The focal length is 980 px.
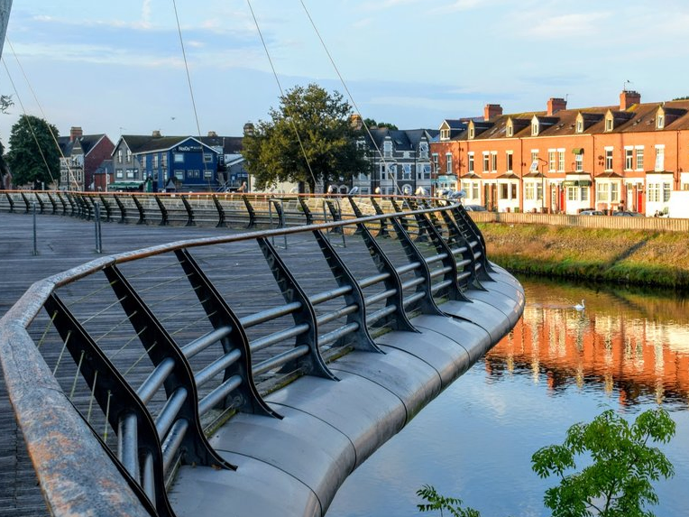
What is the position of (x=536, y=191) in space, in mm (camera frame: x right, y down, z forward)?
(15628, -5443, 79764)

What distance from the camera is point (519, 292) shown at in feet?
54.5

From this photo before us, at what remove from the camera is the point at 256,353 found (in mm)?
8425

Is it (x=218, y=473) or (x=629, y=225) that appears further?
(x=629, y=225)

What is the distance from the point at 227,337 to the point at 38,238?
66.4 ft

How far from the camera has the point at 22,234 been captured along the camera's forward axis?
1075 inches

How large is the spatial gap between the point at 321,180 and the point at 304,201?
50518 mm

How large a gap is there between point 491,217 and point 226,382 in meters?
58.6

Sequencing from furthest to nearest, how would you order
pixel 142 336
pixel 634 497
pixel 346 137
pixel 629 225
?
pixel 346 137 → pixel 629 225 → pixel 634 497 → pixel 142 336

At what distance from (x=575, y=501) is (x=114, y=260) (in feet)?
36.0

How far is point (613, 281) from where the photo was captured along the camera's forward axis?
49.1 m

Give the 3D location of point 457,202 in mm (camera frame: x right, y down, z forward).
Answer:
(2047, -1012, 17707)

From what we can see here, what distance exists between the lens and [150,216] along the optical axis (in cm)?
3358

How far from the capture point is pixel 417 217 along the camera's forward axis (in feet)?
42.2

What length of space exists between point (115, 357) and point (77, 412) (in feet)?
18.7

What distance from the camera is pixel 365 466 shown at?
18.6m

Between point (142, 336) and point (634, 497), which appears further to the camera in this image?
point (634, 497)

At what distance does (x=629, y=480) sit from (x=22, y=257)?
11389 millimetres

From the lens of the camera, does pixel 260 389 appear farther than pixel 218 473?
Yes

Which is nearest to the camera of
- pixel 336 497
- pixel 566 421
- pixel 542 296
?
pixel 336 497

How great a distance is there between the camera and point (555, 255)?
53861mm

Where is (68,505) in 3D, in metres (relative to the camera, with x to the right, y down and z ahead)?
(-0.36, 0.33, 1.29)

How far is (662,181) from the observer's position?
224ft
